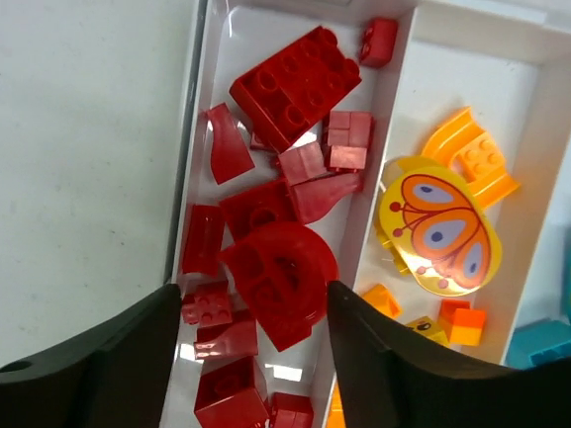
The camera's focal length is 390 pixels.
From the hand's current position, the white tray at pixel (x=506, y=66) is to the right.
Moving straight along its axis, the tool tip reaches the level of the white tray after 107 millimeters.
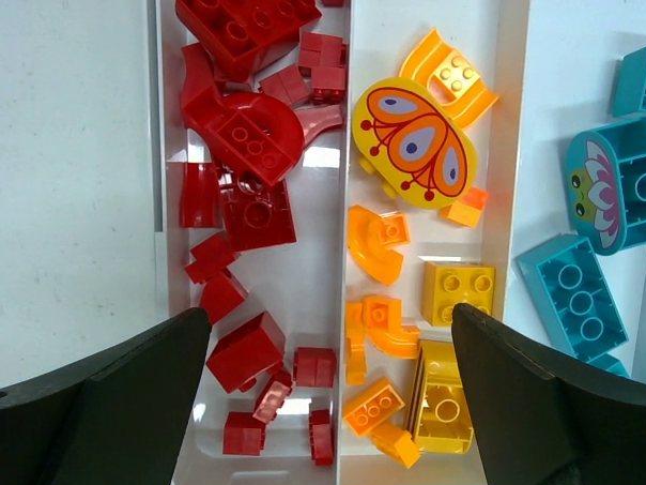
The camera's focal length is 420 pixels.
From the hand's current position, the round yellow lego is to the right.
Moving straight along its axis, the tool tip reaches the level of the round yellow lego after 77 millimeters.
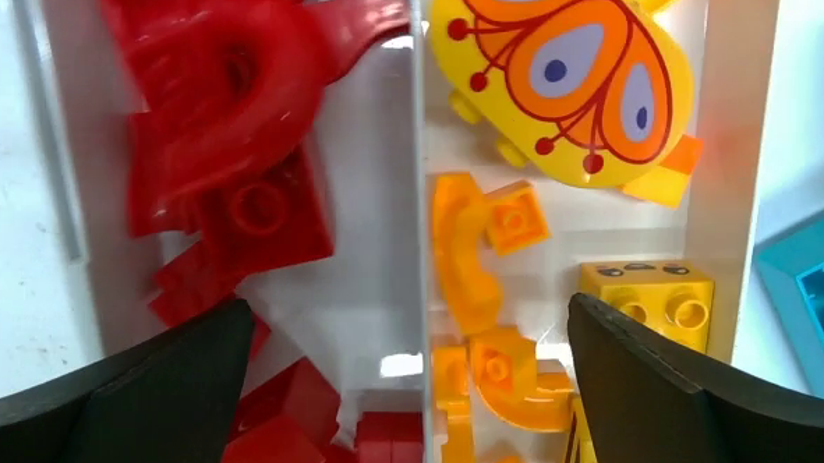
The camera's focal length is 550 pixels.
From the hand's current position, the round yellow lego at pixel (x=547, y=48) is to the right.
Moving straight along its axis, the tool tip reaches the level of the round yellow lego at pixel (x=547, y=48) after 24 millimeters.
